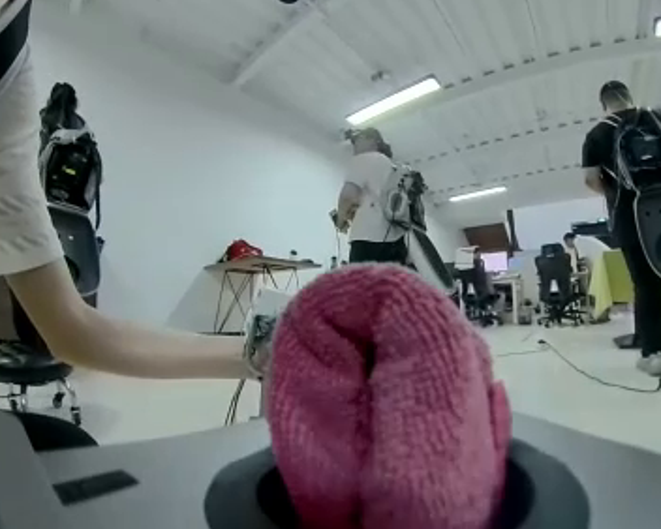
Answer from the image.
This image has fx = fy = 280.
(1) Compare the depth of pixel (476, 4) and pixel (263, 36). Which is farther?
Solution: Pixel (263, 36)
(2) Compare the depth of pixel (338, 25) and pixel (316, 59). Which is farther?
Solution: Pixel (316, 59)
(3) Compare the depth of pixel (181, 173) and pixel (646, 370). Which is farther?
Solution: Pixel (181, 173)
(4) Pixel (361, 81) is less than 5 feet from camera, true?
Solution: No
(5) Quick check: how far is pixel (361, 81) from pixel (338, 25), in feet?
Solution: 2.7 feet
